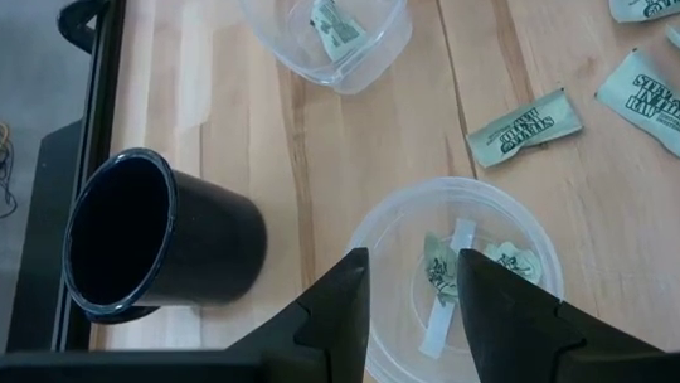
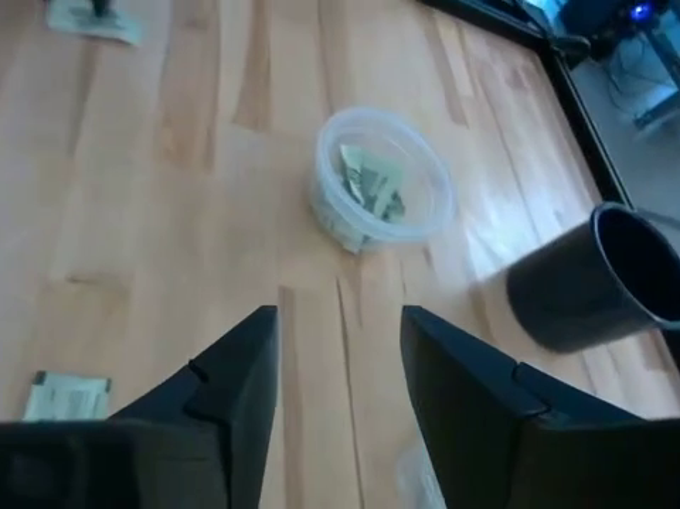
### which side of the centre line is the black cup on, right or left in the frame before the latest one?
left

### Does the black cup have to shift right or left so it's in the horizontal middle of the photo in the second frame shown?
left

